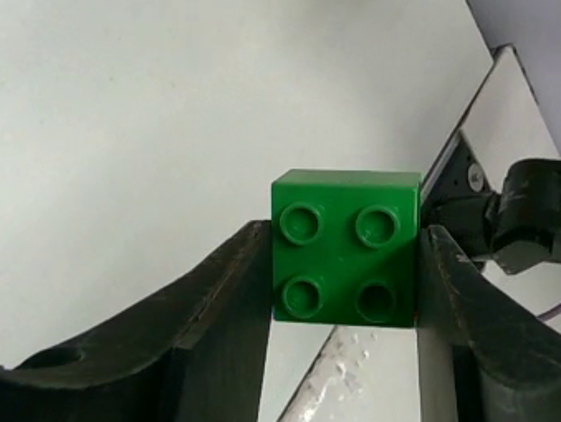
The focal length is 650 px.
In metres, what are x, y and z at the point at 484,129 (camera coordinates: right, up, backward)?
(0.225, 0.089, -0.689)

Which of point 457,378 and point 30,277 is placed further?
point 30,277

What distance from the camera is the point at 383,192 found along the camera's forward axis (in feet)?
0.432

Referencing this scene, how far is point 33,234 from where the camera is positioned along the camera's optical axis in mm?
354

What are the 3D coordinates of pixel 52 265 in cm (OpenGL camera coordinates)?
(-11.8, -2.8, -35.9)

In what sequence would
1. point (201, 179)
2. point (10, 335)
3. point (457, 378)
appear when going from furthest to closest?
point (201, 179)
point (10, 335)
point (457, 378)

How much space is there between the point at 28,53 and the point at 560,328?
2.190 feet

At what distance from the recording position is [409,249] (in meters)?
0.132

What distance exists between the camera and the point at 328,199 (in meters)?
0.135

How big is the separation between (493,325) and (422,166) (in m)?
0.533

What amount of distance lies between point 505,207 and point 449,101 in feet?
0.564

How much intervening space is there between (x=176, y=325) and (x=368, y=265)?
0.178 feet

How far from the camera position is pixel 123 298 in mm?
386

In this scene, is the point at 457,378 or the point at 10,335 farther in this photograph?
the point at 10,335

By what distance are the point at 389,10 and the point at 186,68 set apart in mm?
250

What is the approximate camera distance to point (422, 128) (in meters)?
0.612

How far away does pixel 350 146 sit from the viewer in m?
0.535

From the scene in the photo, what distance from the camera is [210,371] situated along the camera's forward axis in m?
0.090

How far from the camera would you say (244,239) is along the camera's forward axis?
135 millimetres

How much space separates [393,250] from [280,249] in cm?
2.4

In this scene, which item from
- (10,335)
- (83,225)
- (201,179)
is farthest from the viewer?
(201,179)

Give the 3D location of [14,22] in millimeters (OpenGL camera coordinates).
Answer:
(-140, 100, -354)

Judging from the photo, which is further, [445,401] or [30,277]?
[30,277]
